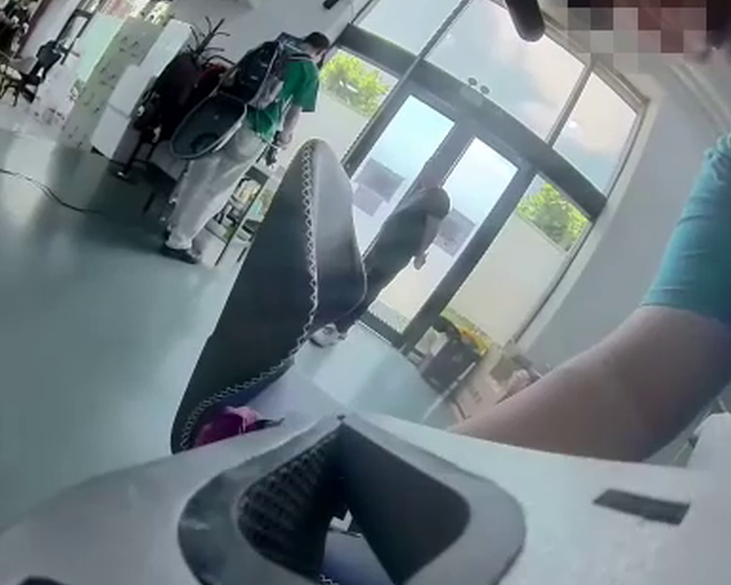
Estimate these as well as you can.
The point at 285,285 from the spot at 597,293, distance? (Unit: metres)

3.44 meters

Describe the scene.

A tilted view shows a bright indoor room with a shiny floor and tall glass doors and windows. A person in a green shirt with a backpack stands on the left, another person is partly hidden near the doors, and a bare arm with a teal sleeve reaches in from the right. Dark gripper parts with pale zigzag edging and a light-coloured body fill the foreground.

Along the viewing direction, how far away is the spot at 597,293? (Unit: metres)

2.60 meters

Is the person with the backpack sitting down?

No, that person is standing.

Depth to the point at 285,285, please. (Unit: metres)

0.22 meters

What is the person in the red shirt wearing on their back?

The shirt is green; it's a backpack.

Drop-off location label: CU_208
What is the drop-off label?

CU_208

